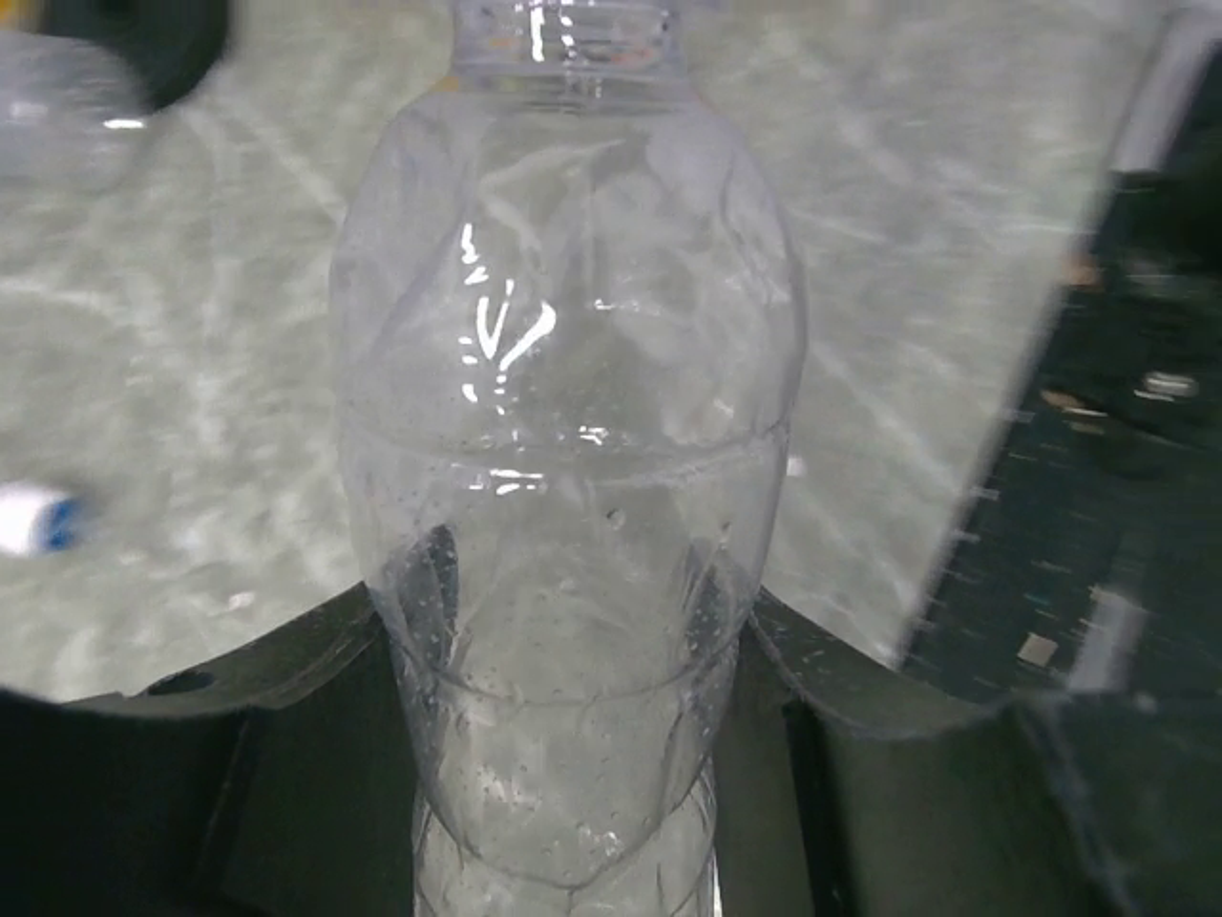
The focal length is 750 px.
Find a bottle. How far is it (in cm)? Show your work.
Pixel: (73, 113)
Edge pixels: (73, 41), (73, 186)
Span in pixels = 186 - 41 = 145 px
True span ~ 6.8 cm
Distance from the camera = focal length * true span / span in pixels = 750 * 6.8 / 145 = 35.2 cm
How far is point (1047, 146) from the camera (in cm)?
35.1
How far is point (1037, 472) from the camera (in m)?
0.312
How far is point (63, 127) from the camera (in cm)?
36.2
